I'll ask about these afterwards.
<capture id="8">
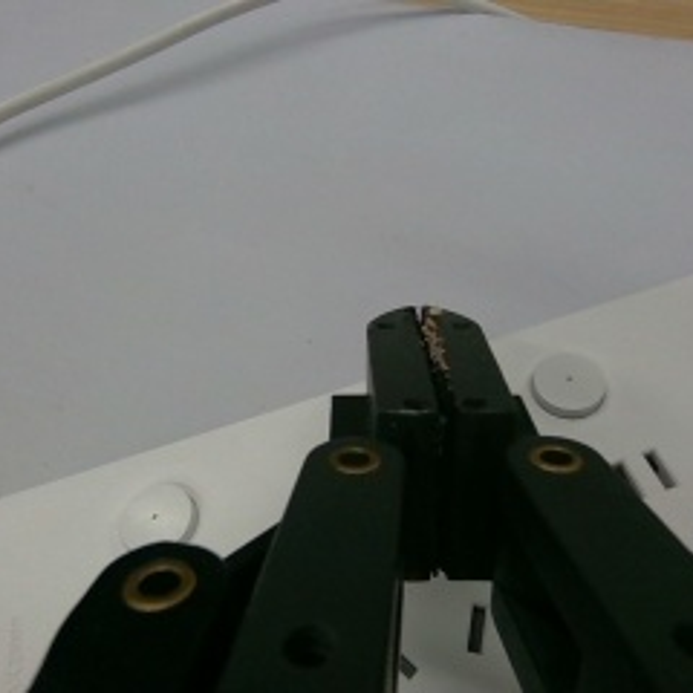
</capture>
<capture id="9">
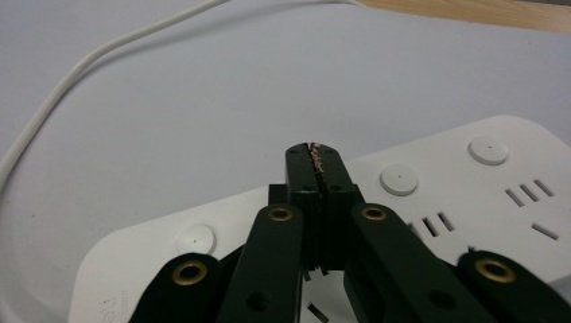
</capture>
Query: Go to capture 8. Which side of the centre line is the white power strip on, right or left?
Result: right
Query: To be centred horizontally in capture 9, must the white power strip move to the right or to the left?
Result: left
